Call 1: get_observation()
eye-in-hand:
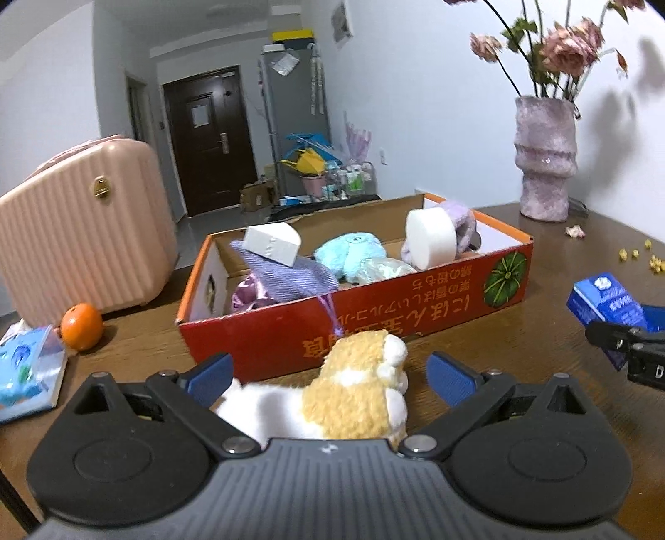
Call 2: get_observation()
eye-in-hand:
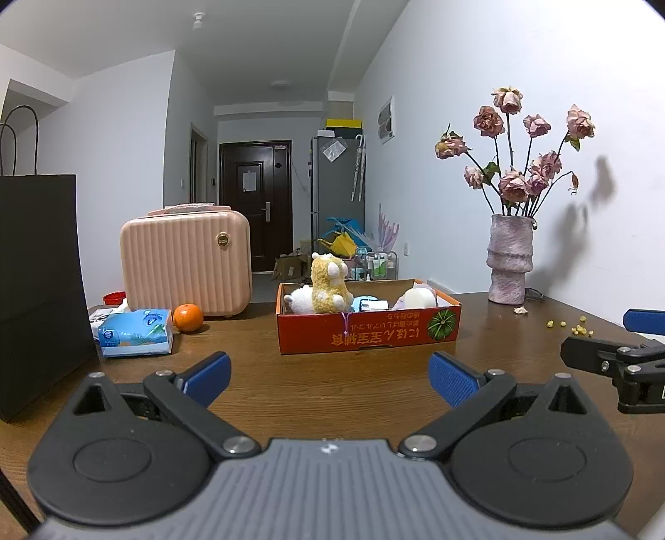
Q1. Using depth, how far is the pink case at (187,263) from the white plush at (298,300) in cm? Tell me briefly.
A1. Best guess: 27.9 cm.

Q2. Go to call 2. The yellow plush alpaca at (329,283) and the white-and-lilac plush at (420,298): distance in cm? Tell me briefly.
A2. About 17.5 cm.

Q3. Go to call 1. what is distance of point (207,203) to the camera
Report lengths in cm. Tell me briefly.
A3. 442.4 cm from the camera.

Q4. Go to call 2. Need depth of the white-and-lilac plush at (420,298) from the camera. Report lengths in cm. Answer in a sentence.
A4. I'd say 54.9 cm.

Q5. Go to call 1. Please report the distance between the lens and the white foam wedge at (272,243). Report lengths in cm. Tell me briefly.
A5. Roughly 24.2 cm from the viewpoint.

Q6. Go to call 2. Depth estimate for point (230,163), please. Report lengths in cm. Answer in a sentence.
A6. That's 461.3 cm.

